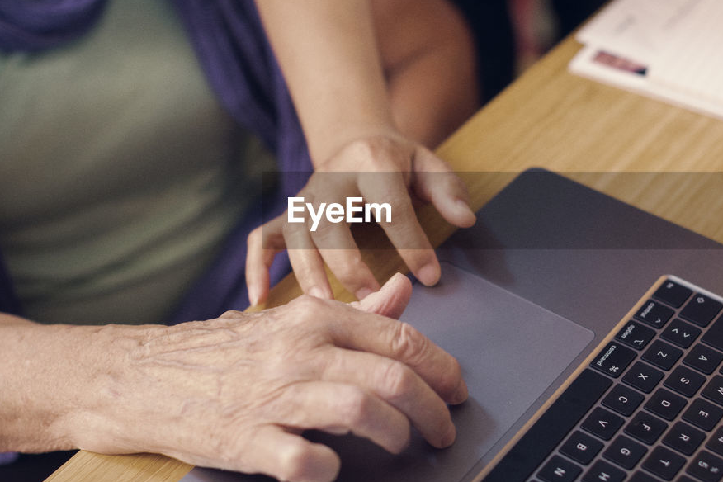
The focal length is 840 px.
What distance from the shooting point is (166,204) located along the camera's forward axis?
3.23 feet

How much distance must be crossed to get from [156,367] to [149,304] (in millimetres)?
407

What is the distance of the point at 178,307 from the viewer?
39.3 inches

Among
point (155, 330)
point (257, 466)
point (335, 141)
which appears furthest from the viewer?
point (335, 141)

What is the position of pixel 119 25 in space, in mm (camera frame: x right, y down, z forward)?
(-260, -232, 918)

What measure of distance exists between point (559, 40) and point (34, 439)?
1.60 m

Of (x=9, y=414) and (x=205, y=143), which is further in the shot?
(x=205, y=143)

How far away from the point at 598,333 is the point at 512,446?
11 centimetres

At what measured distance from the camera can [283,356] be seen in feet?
1.80

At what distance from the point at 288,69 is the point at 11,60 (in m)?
0.28

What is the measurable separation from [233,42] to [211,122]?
0.10 metres

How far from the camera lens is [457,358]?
0.59 metres

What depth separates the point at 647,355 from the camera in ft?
1.88

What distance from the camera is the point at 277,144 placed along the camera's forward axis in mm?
1026

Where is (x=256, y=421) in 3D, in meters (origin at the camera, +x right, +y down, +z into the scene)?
(-0.06, 0.11, 0.53)

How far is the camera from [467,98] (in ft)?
3.49

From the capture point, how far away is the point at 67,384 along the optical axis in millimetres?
610

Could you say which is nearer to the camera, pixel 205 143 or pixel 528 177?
pixel 528 177

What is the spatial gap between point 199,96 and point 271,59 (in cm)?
10

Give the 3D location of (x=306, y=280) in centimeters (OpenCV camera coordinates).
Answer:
(-4, 3, 67)

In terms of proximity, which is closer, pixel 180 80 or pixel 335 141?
pixel 335 141

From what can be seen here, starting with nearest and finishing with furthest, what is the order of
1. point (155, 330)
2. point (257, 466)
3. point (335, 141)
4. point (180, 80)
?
point (257, 466), point (155, 330), point (335, 141), point (180, 80)

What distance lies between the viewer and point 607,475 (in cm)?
51
